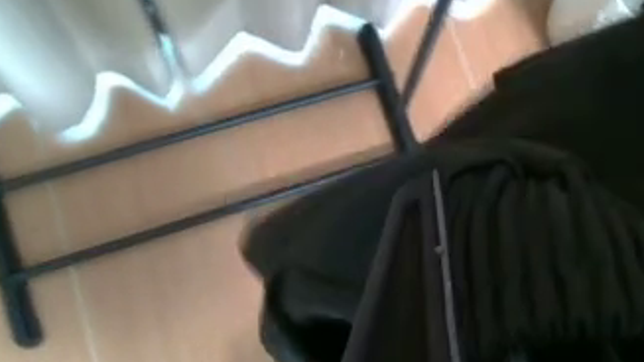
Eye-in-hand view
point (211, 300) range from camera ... 4.0 feet.
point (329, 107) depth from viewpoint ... 4.3 feet.
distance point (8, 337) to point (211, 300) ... 1.1 feet.
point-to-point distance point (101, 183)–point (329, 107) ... 1.5 feet.
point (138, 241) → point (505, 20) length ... 2.9 feet.
